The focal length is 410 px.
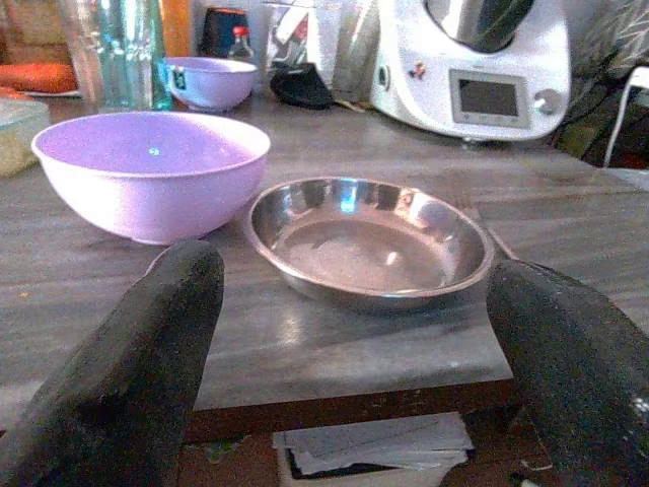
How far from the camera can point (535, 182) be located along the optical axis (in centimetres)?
48.3

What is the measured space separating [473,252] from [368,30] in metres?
0.538

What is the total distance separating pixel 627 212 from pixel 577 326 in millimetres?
446

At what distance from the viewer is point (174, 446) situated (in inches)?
2.86

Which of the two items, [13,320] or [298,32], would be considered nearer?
[13,320]

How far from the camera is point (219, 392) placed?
191 millimetres

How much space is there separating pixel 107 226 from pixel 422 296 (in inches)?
7.34

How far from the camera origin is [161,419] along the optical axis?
0.067m

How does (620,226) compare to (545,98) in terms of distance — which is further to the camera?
(545,98)

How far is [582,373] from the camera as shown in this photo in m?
0.069

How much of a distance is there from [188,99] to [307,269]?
419 millimetres

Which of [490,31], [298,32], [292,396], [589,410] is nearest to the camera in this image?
[589,410]

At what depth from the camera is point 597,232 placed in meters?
0.375

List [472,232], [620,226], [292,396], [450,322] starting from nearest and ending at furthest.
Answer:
[292,396] < [450,322] < [472,232] < [620,226]

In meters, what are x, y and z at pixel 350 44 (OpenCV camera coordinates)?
(0.038, -0.351, 0.720)

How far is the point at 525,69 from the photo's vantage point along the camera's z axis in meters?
0.605

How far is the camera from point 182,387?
75mm

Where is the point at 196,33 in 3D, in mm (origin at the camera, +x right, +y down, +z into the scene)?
(-212, -337, 656)

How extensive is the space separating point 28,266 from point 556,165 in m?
0.588

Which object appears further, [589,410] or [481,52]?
[481,52]

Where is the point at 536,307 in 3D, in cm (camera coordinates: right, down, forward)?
(4.2, 1.3, 8.3)

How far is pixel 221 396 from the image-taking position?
19.1cm

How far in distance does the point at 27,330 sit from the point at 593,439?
0.780ft
